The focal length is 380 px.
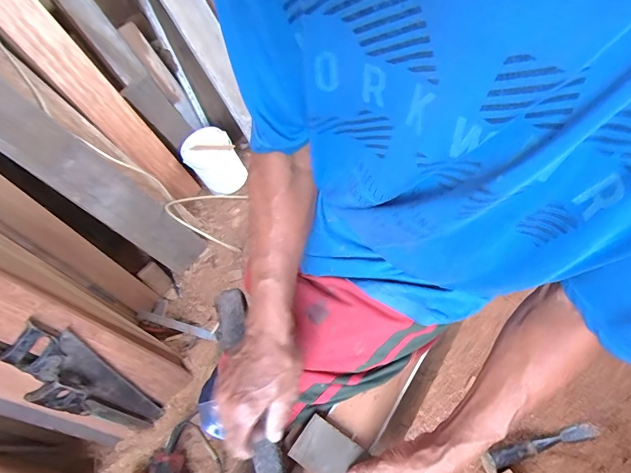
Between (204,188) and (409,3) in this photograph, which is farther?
(204,188)

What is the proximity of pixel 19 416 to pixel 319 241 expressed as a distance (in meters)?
0.83

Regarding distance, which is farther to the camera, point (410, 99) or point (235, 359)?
point (235, 359)

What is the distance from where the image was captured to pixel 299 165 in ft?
1.37

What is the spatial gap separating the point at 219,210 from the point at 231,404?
114.9 cm

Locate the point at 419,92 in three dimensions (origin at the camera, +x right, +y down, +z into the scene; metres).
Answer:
(0.069, -0.094, 0.246)

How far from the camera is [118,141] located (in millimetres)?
1323

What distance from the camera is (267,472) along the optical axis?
43.8 cm

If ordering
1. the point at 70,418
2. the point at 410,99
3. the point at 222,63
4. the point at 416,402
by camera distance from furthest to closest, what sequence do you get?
1. the point at 222,63
2. the point at 70,418
3. the point at 416,402
4. the point at 410,99

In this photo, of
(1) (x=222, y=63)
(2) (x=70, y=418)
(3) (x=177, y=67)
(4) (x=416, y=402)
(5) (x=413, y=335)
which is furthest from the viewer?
(3) (x=177, y=67)

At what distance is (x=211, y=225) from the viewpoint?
1.42 metres

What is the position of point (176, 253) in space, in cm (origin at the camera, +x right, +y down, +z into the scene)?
(-46.6, 6.0, 130.4)

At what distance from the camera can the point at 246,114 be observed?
1564 millimetres

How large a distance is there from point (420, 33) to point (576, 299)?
0.27m

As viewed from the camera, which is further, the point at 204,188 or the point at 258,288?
the point at 204,188

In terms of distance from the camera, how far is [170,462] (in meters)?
0.96

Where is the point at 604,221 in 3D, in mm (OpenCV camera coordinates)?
(180, -9, 223)

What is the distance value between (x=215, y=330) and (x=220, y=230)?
1.263 ft

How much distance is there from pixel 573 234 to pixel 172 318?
48.62 inches

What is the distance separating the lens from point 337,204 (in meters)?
0.39

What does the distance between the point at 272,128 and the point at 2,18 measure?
1399 mm

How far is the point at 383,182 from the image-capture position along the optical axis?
0.32m

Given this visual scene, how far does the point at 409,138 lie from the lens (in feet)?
0.89
